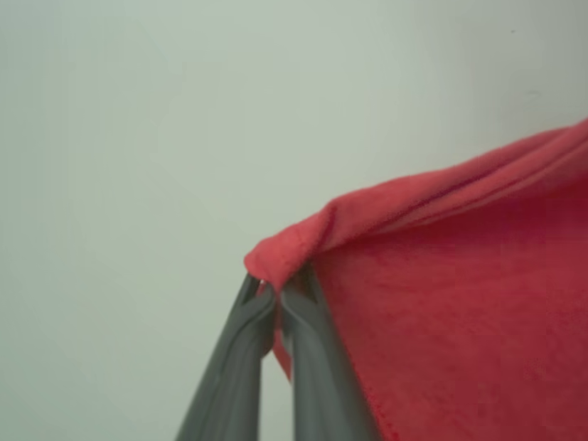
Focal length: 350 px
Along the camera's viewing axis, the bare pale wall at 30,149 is 45.9 cm out.
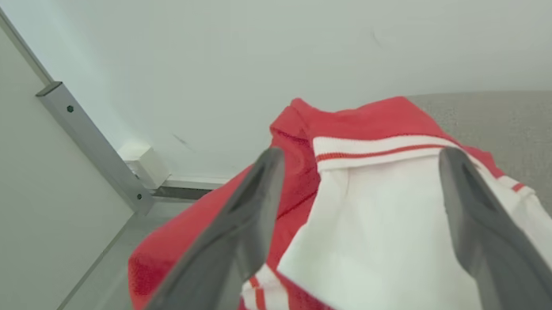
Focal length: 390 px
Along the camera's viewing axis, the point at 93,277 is 82.8 cm out.
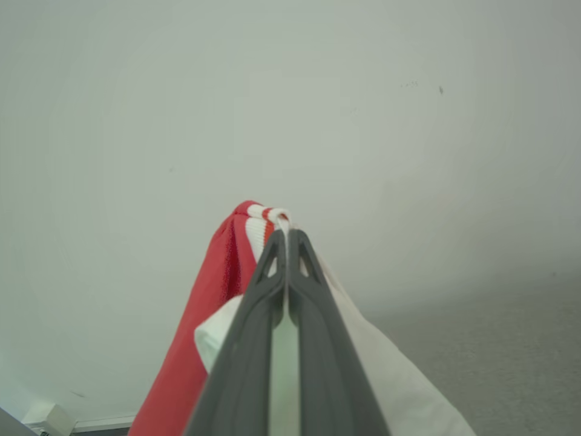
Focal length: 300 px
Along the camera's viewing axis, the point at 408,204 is 42.9 cm out.
